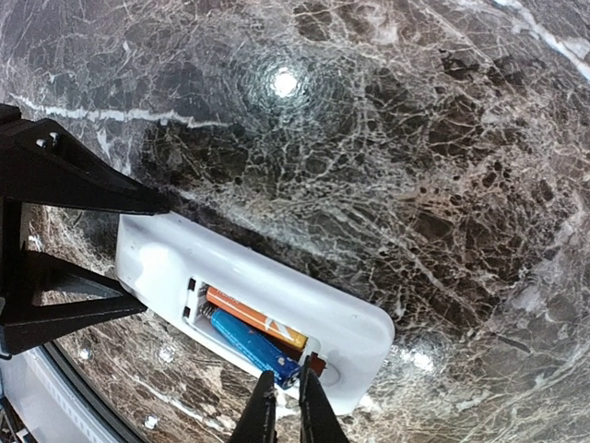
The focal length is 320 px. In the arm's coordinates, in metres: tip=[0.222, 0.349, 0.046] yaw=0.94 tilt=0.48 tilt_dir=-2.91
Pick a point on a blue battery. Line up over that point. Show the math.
Blue battery: at (265, 355)
Where the gripper would land: (295, 370)
Gap right in the image ≈ -0.012 m
Gap up in the image ≈ 0.003 m
Image right, in the arm's axes = (cos(yaw), sin(yaw)) = (cos(0.94), sin(0.94)) = (0.590, 0.808)
Image up, in the arm's axes = (-sin(yaw), cos(yaw)) = (-0.808, 0.590)
Move = gap right * image right + gap up * image up = -0.012 * (0.590, 0.808) + 0.003 * (-0.808, 0.590) = (-0.010, -0.008) m
New position = tip + move = (0.222, 0.349) + (-0.010, -0.008) = (0.212, 0.341) m
Length of the move = sqrt((-0.010)^2 + (-0.008)^2) = 0.013 m
Lined up to begin with (within 0.02 m)? 0.013 < 0.02, so yes
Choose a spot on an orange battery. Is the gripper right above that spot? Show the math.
Orange battery: at (230, 305)
Where the gripper would land: (295, 370)
Gap right in the image ≈ -0.029 m
Gap up in the image ≈ 0.017 m
Image right, in the arm's axes = (cos(yaw), sin(yaw)) = (cos(0.94), sin(0.94)) = (0.590, 0.808)
Image up, in the arm's axes = (-sin(yaw), cos(yaw)) = (-0.808, 0.590)
Move = gap right * image right + gap up * image up = -0.029 * (0.590, 0.808) + 0.017 * (-0.808, 0.590) = (-0.031, -0.013) m
New position = tip + move = (0.222, 0.349) + (-0.031, -0.013) = (0.191, 0.336) m
Length of the move = sqrt((-0.031)^2 + (-0.013)^2) = 0.034 m
Lined up (within 0.02 m)? 0.034 >= 0.02, so no
